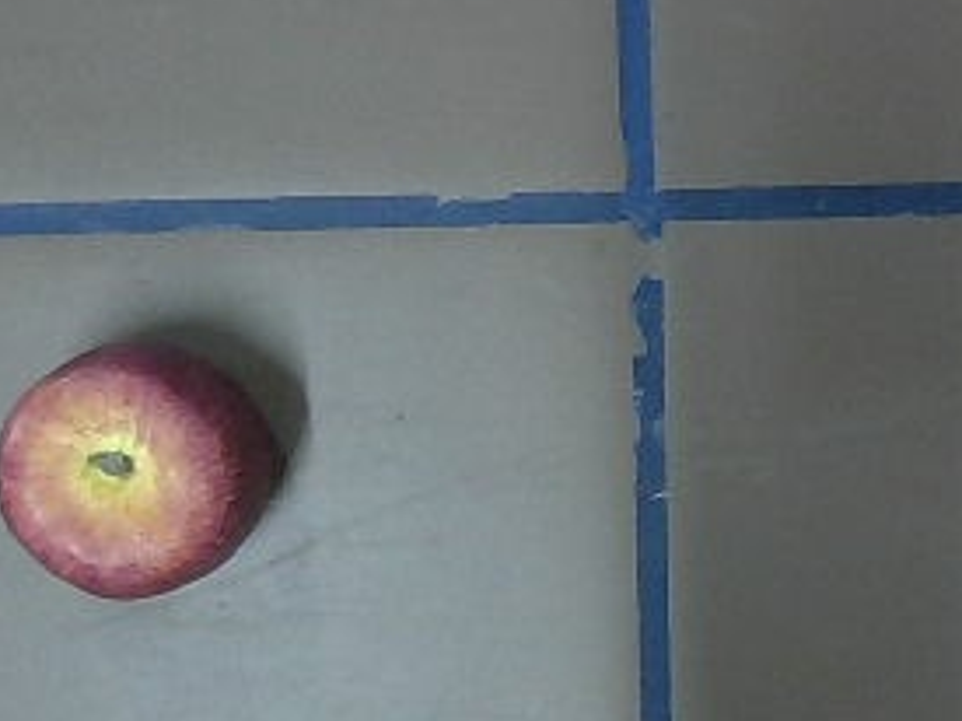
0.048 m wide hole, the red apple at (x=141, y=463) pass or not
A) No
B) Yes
A
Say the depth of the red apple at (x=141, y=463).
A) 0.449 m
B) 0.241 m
A
